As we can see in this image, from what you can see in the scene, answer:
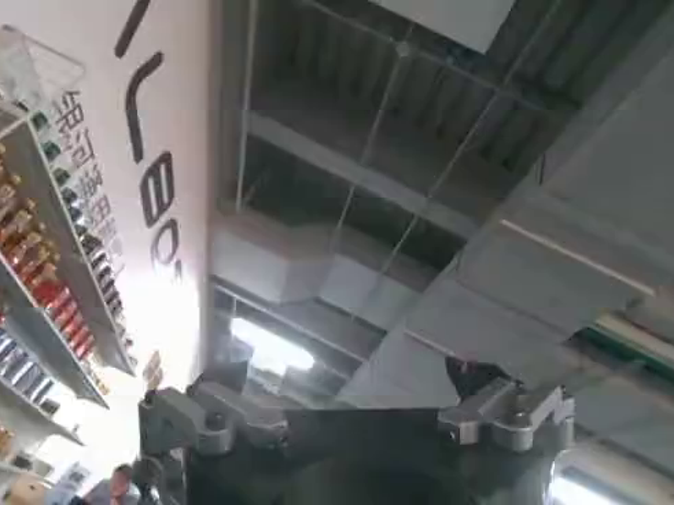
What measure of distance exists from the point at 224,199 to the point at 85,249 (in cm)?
312.0

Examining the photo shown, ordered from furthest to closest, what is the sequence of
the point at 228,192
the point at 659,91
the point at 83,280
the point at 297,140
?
1. the point at 228,192
2. the point at 297,140
3. the point at 83,280
4. the point at 659,91

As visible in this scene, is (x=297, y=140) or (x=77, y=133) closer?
(x=77, y=133)

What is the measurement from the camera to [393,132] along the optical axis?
4013 mm

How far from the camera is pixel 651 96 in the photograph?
1844mm

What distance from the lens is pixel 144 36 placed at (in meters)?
2.539

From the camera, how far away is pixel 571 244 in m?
2.612

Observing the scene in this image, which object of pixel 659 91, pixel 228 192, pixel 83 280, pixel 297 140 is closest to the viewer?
pixel 659 91

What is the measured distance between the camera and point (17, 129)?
60.67 inches

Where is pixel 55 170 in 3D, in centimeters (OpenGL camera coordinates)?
(-115.3, 33.4, -183.3)

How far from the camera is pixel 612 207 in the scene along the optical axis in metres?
2.319

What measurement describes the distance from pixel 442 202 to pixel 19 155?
282.2cm

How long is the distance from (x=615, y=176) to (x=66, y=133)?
108.34 inches

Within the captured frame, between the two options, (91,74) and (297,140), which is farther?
(297,140)

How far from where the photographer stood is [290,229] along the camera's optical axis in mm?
5553

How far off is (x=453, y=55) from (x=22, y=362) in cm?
340.7

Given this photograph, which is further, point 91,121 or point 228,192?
point 228,192

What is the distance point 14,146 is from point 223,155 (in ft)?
10.451

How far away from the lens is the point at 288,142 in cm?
399.8

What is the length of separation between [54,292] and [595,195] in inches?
113.50

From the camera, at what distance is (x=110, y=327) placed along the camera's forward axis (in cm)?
335.7

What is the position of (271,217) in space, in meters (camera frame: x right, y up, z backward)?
(-0.815, 0.428, -5.605)

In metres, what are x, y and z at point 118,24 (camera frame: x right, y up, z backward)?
(-1.107, 1.156, -2.286)
